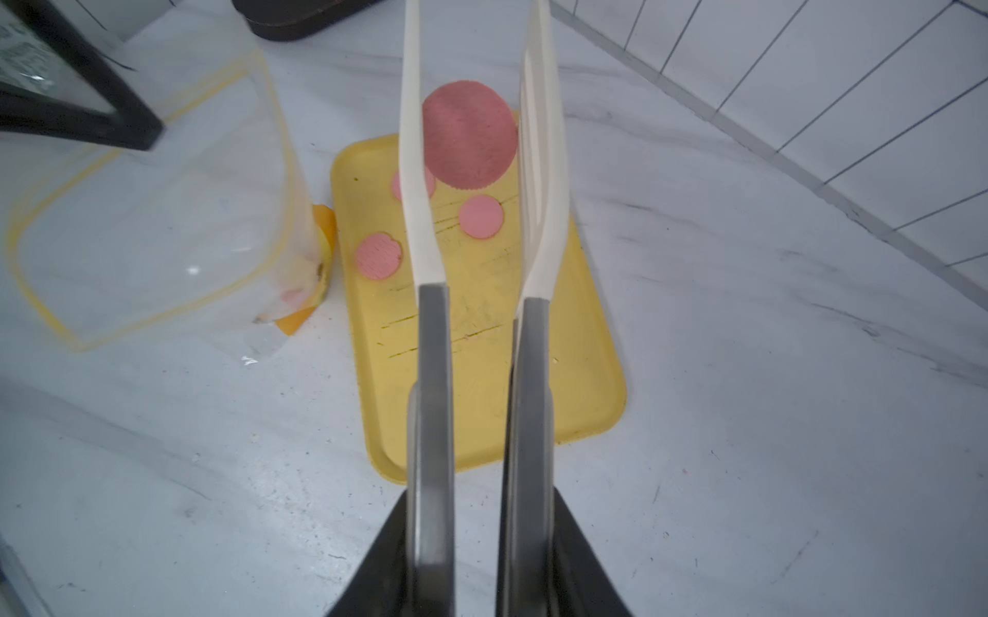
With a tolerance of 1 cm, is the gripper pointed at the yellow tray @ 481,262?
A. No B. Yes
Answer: A
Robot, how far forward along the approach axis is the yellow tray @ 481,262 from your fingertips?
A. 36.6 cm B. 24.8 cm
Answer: B
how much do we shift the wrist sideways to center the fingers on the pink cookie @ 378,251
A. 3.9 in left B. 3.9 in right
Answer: A
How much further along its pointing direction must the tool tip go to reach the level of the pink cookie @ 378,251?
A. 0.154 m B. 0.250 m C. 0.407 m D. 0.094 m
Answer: B
